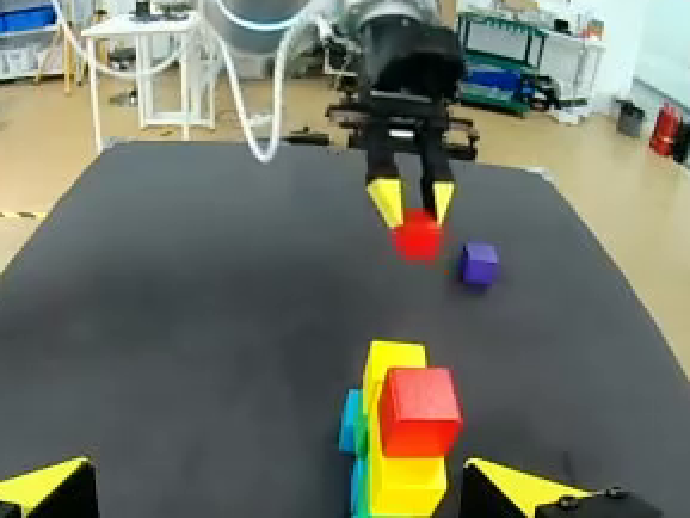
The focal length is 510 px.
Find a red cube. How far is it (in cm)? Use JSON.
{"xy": [416, 404], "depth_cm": 20.6}
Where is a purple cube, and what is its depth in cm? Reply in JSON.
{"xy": [481, 259], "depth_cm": 46.7}
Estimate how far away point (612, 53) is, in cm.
382.7
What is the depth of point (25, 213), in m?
2.011
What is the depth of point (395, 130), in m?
0.466
